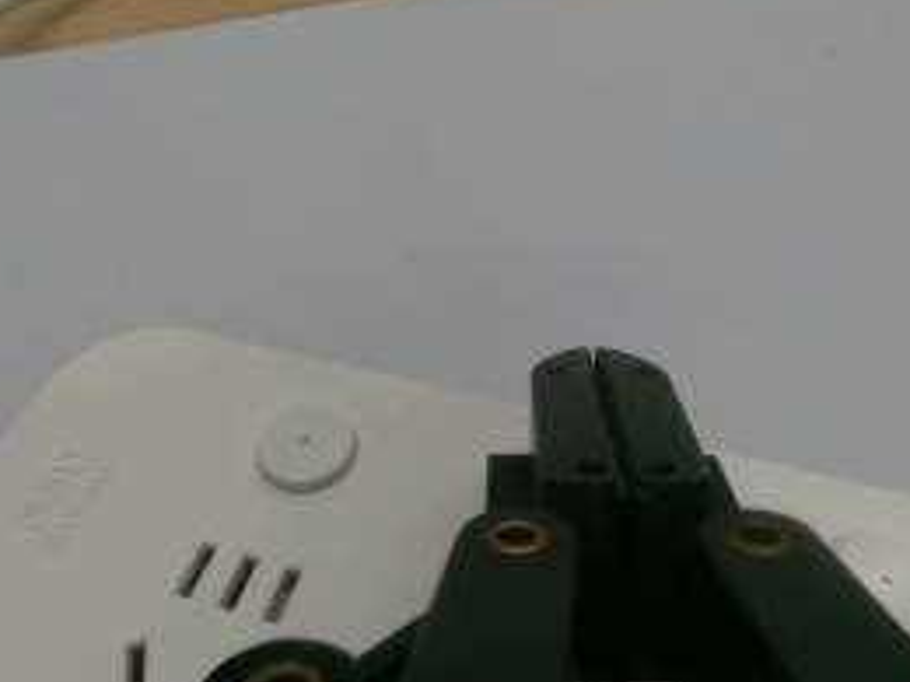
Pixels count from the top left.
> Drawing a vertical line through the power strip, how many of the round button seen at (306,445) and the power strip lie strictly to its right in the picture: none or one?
one
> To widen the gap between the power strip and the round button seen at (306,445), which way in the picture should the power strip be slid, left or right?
left
